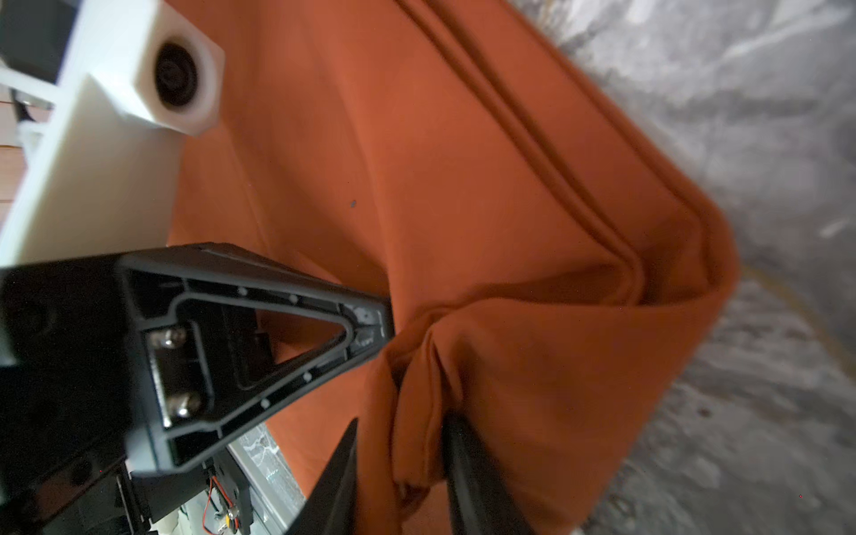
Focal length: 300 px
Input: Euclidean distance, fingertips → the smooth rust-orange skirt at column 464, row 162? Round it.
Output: 8 centimeters from the fingertips.
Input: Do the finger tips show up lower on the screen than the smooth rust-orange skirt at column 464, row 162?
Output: Yes.
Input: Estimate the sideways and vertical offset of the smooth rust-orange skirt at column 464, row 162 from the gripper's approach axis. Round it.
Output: Move 1 centimeter right and 8 centimeters up.
